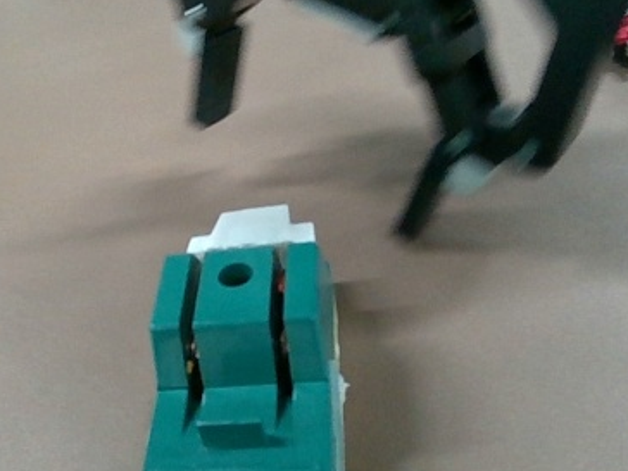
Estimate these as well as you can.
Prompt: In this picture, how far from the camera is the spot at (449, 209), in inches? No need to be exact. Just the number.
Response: 10

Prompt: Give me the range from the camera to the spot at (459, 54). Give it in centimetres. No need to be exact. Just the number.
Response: 19

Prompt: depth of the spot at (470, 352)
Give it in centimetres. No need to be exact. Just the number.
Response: 20

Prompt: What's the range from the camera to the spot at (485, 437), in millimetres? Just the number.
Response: 178

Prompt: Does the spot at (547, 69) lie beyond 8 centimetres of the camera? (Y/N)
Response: Y

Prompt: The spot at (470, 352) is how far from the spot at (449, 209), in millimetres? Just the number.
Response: 69

